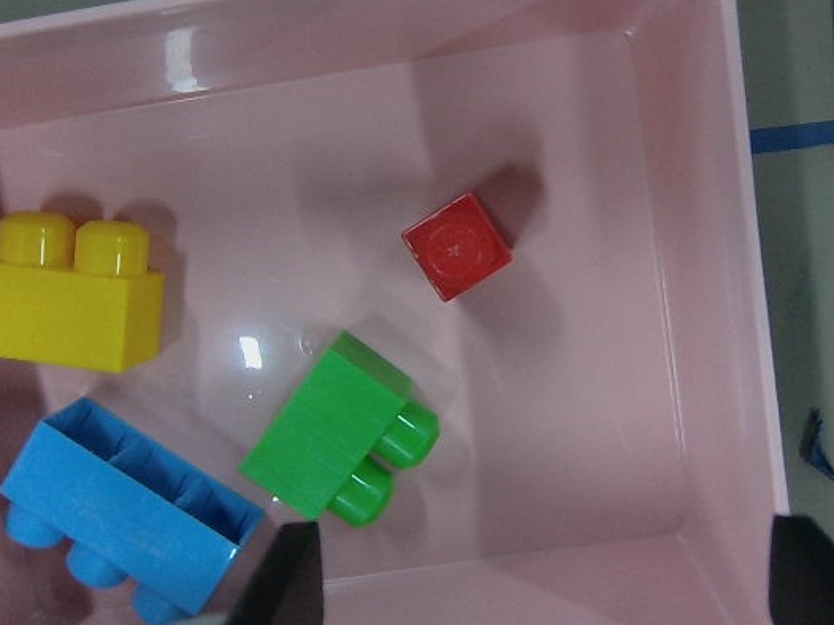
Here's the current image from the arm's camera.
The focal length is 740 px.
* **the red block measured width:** 3.3 cm
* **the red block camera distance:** 28.3 cm
